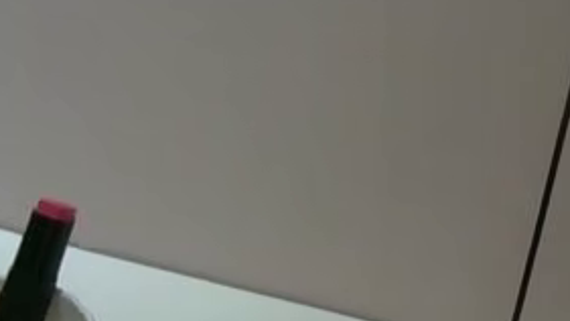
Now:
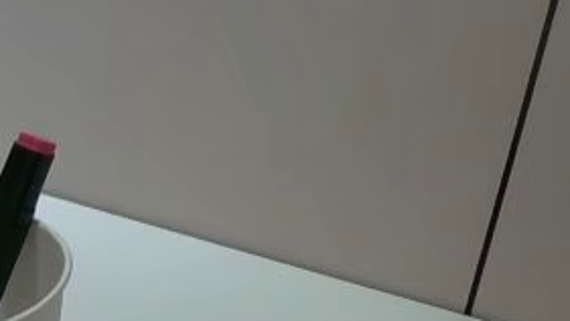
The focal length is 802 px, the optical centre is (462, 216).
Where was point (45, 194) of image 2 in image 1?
[73, 249]
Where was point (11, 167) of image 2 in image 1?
[30, 238]
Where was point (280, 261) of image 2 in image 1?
[312, 306]
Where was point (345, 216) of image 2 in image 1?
[377, 258]
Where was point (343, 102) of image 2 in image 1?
[370, 142]
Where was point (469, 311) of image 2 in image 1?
out of view
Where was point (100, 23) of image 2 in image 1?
[118, 72]
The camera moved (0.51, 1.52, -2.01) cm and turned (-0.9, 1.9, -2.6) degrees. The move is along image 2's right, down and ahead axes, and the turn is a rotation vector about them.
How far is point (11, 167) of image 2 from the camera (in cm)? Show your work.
In image 1: (30, 238)
Lens distortion: small
With the camera's turn undone = (30, 238) rotated by (0.9, -1.9, 2.6) degrees = (-5, 205)
Disparity in y = 205 - 167 = 38 px
Pixels from centre = 205 - 216 = -11 px
Depth = (focal length * move down - pixels from centre * move ahead) / disparity = (802 * 1.52 - (-11) * (-2.01)) / 38 = (1219.04 - 22.11) / 38 = 1196.93 / 38 = 31.5 cm
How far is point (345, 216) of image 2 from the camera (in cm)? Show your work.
In image 1: (377, 258)
Lens distortion: small
With the camera's turn undone = (377, 258) rotated by (0.9, -1.9, 2.6) degrees = (349, 241)
Disparity in y = 241 - 216 = 25 px
Pixels from centre = 241 - 216 = 25 px
Depth = (focal length * move down - pixels from centre * move ahead) / disparity = (802 * 1.52 - 25 * (-2.01)) / 25 = (1219.04 - (-50.25)) / 25 = 1269.29 / 25 = 50.8 cm
